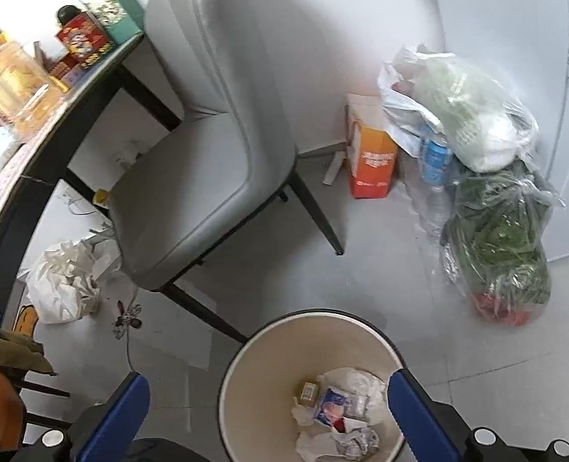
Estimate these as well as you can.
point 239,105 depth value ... 45.8 cm
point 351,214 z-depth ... 98.6 cm
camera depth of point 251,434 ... 37.7 cm
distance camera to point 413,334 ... 71.3 cm
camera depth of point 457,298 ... 72.2 cm
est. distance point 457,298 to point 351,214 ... 41.6 cm
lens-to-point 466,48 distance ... 60.5 cm
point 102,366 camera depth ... 102.6 cm
